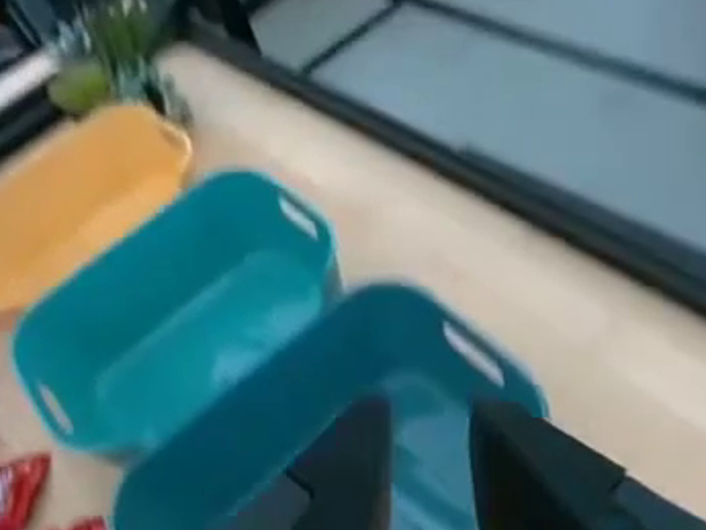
To come at the red candy packet near (x=7, y=488) from its side facing the gripper, should you approach it from its right or left, in the camera's view?
Right.
To move the blue-teal bin near (x=166, y=318) toward the middle of the image, do I slide it left or right?
Right.
If a plan requires the red candy packet near (x=7, y=488) to be right of the gripper in the camera view, is that requirement met?
No.
